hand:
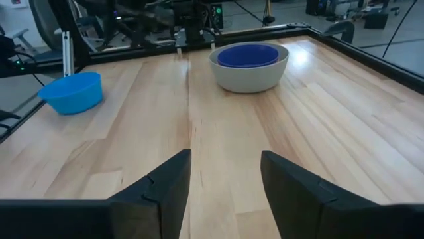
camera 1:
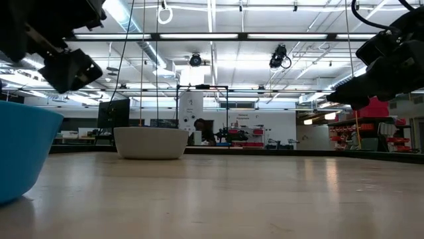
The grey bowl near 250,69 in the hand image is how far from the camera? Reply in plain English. Roughly 39.2cm from the viewpoint.
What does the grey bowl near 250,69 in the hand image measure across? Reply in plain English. 14.3cm
